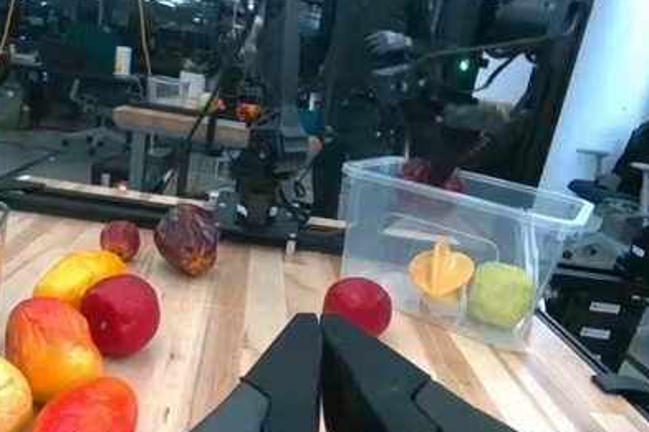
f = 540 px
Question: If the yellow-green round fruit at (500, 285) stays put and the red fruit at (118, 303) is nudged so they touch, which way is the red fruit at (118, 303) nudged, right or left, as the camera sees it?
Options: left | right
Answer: right

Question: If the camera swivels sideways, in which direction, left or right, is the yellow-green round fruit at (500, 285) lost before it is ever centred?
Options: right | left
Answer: left

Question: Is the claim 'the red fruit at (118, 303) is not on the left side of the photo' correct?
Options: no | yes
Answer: no

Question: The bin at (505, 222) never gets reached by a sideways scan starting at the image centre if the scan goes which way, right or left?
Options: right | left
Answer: left

